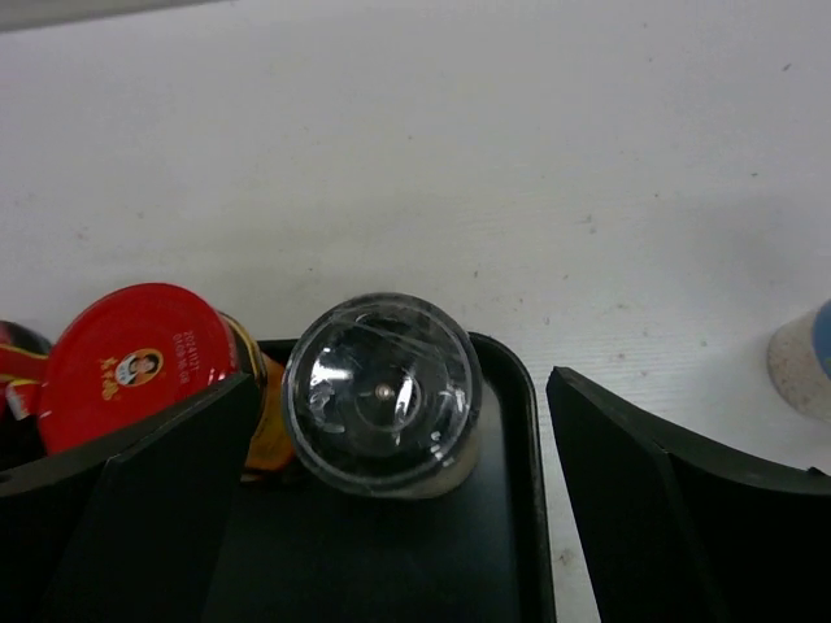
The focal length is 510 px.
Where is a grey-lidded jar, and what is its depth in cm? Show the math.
Location: (382, 382)
Edges: (376, 496), (387, 294)
Apparent span = sqrt((387 - 376)^2 + (496 - 294)^2) = 202 px
Physical span: about 6.2 cm
Distance from the camera = focal length * physical span / apparent span = 510 * 6.2 / 202 = 15.7 cm
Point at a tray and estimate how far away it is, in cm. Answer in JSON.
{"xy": [313, 552], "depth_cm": 26.5}
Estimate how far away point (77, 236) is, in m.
0.351
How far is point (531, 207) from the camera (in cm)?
32.0
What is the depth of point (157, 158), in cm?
36.7
